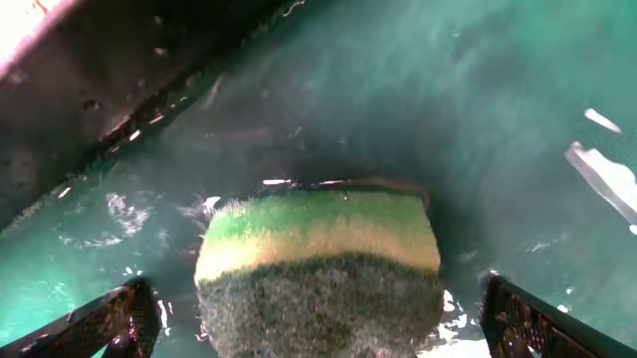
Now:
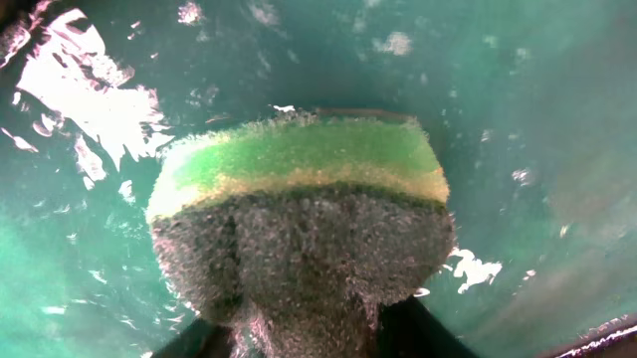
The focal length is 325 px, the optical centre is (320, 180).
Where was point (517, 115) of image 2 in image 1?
[509, 207]
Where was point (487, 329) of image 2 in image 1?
out of view
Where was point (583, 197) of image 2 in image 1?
[581, 277]
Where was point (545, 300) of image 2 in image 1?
out of view
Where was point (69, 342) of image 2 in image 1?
out of view
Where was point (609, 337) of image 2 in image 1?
out of view
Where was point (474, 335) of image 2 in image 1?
out of view
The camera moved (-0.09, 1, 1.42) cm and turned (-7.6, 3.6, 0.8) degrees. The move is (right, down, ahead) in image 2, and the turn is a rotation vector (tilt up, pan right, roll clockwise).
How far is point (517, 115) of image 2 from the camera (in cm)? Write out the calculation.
In image 1: (509, 207)
Lens distortion: small
Corrected for the turn = (509, 207) rotated by (7.6, -3.6, -0.8) degrees = (482, 161)
Shift in y = 161 - 115 = 46 px
Pixels from centre = 161 - 180 = -19 px
Depth = (focal length * move down - pixels from centre * move ahead) / shift = (325 * 1 - (-19) * 1.42) / 46 = (325 - (-26.98)) / 46 = 351.98 / 46 = 7.7 cm
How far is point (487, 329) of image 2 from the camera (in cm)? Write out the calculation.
In image 1: out of view, so can't triangulate
Depth by eye: about 11.0 cm
